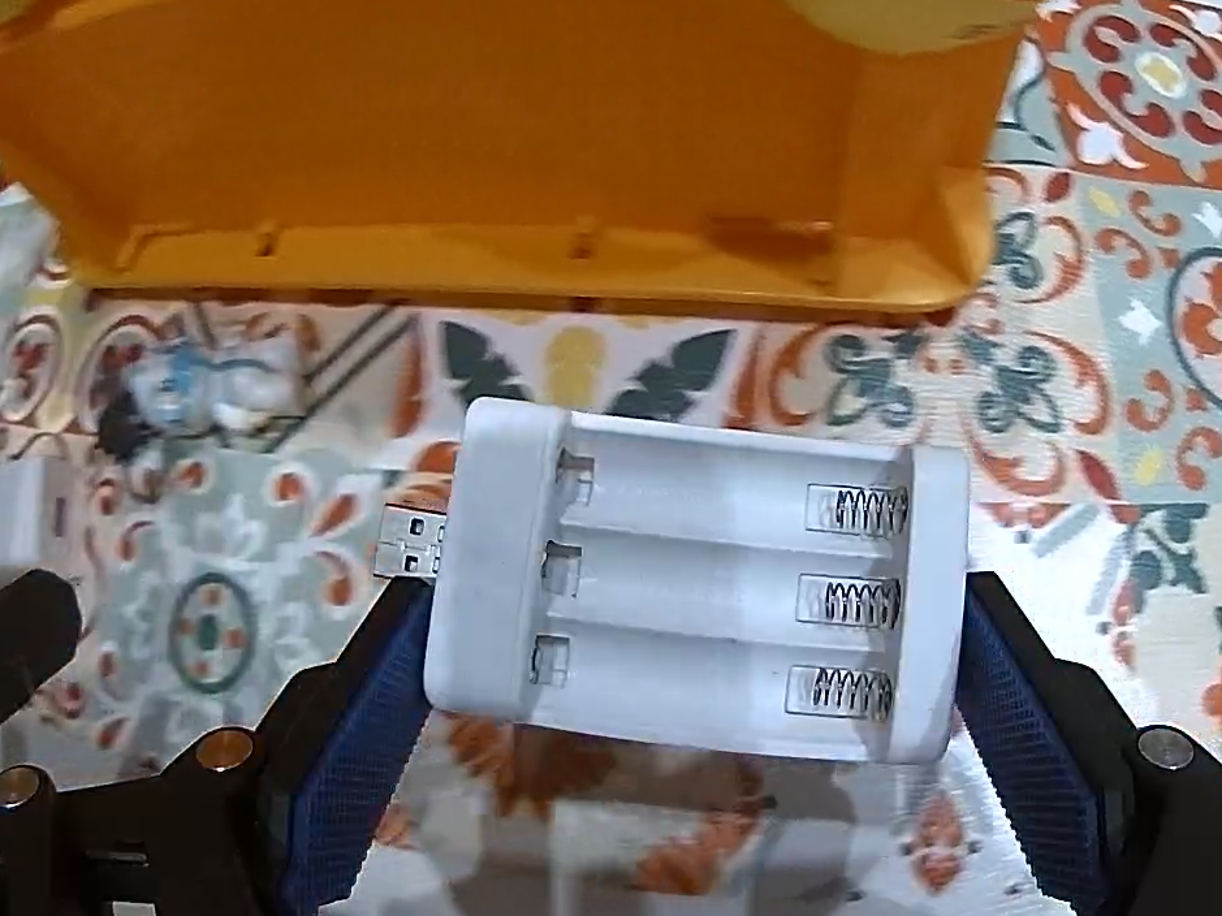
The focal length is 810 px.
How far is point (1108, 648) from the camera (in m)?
0.163
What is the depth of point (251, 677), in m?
0.172
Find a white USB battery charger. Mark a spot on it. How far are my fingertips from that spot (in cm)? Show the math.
Where the fingertips would meet: pixel (699, 600), depth ≈ 12.9 cm
White USB battery charger: pixel (663, 583), depth ≈ 11.1 cm
Forward = object depth − fingertip depth = 11.1 − 12.9 = -1.8 cm
Right of the fingertips ≈ -0.5 cm
Down from the fingertips ≈ -0.8 cm
Total distance = √(forward² + right² + down²) = √((-1.8)² + (-0.5)² + (-0.8)²) = 2.0 cm
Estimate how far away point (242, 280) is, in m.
0.203
